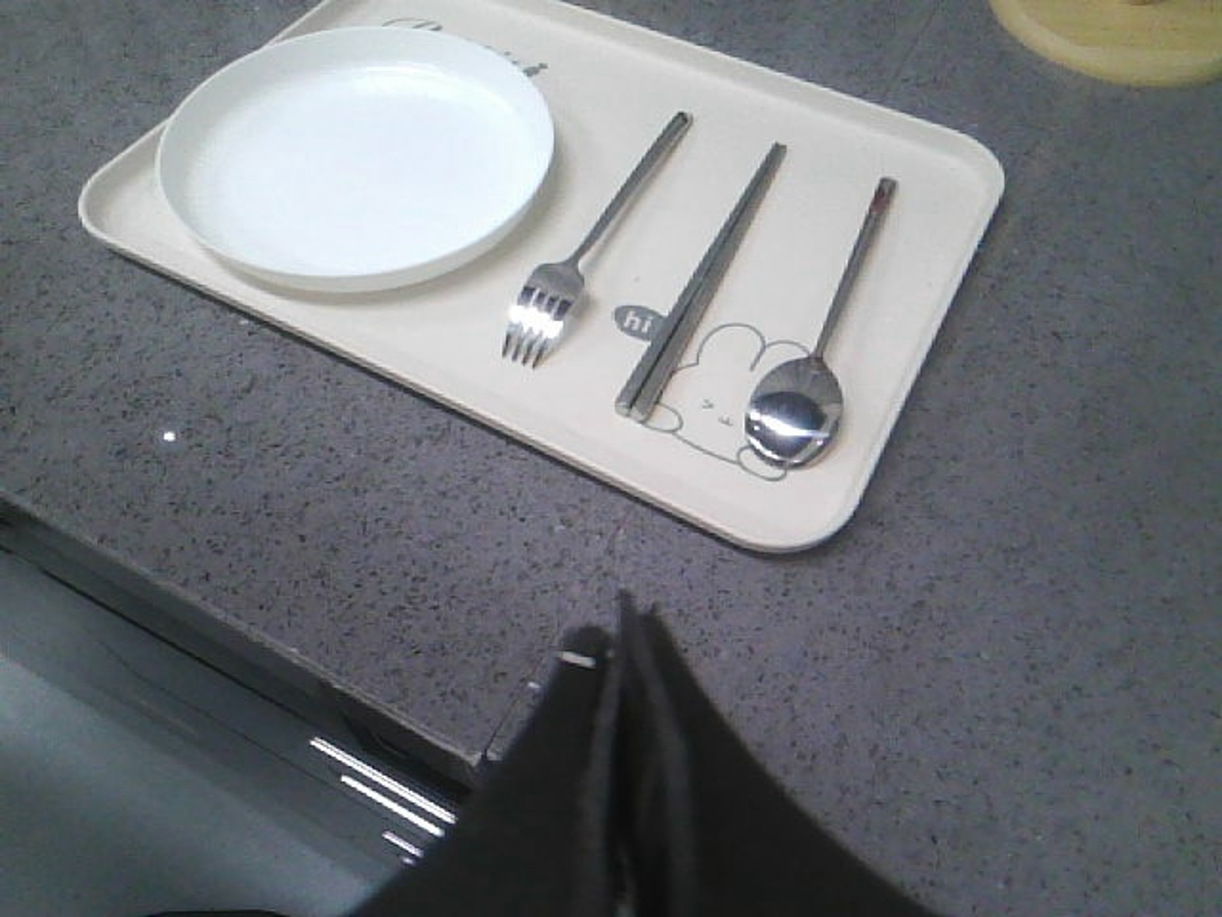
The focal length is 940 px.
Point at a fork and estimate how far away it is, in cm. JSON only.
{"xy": [548, 295], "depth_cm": 40.4}
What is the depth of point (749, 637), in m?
0.332
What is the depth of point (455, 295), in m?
0.419
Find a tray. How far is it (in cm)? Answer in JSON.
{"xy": [613, 77], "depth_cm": 51.1}
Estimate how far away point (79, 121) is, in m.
0.487
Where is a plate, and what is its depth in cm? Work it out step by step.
Location: (350, 161)
Edges: (157, 159), (550, 159)
Span in the image = 550 - 157 = 393 px
Real span: about 18.3 cm
Distance = focal length * real span / span in the image = 940 * 18.3 / 393 = 43.8 cm
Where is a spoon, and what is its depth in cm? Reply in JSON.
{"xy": [795, 405], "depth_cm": 37.8}
